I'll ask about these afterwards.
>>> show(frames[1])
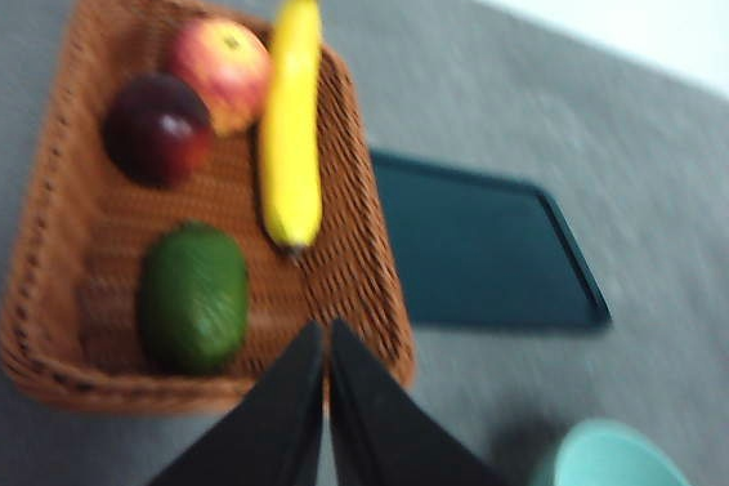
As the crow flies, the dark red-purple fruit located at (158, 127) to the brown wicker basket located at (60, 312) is 11.1 cm.
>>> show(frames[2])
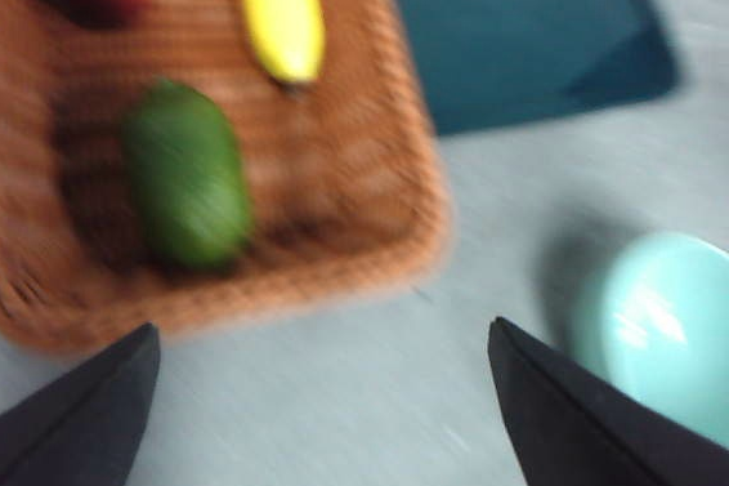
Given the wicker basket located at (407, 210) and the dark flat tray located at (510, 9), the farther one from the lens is the dark flat tray.
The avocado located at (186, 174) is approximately 4.8 cm in width.
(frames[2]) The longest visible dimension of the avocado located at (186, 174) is 8.6 cm.
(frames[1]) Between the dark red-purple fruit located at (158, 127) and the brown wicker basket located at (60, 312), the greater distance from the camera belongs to the dark red-purple fruit.
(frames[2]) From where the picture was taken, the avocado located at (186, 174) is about 23.8 cm away.
